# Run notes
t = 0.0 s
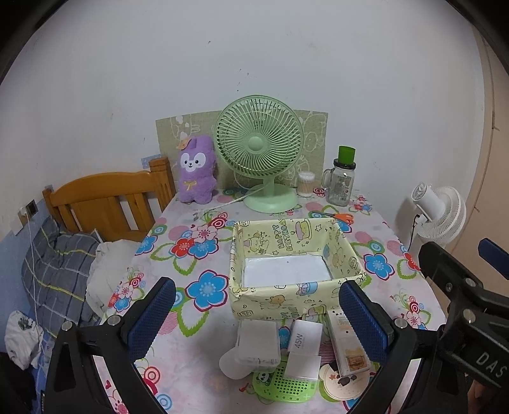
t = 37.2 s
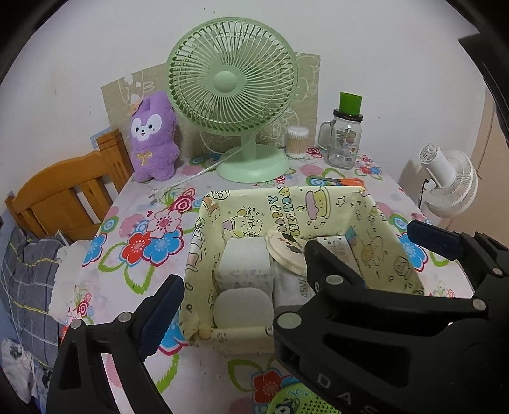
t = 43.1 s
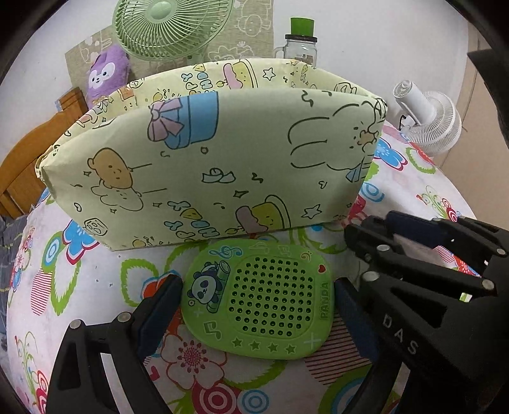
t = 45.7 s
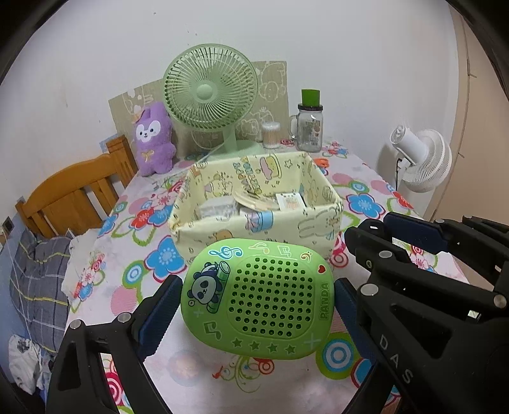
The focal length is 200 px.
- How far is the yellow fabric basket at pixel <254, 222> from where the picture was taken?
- 19.7 centimetres.
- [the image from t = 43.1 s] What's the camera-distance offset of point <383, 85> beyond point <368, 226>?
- 35.5 centimetres.
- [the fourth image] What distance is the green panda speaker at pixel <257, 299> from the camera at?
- 10.4 centimetres.
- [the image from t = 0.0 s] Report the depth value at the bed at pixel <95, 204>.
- 69.4 centimetres.
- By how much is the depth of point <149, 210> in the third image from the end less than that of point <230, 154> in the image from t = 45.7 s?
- 16.0 centimetres.
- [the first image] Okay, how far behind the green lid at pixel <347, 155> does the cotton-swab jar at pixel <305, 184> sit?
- 11.7 centimetres.
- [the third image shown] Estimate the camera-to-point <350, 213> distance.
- 15.1 centimetres.
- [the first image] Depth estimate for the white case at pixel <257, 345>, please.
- 21.9 centimetres.
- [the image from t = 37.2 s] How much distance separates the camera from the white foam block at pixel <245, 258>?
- 19.9 centimetres.
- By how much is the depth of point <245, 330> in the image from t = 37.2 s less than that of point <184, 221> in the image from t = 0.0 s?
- 43.2 centimetres.
